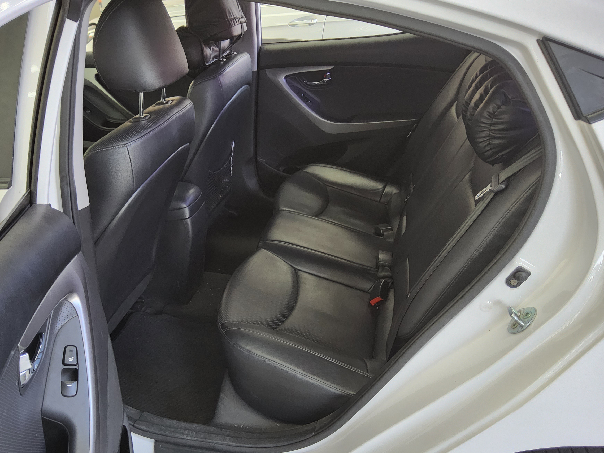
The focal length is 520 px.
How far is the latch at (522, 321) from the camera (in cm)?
90.7
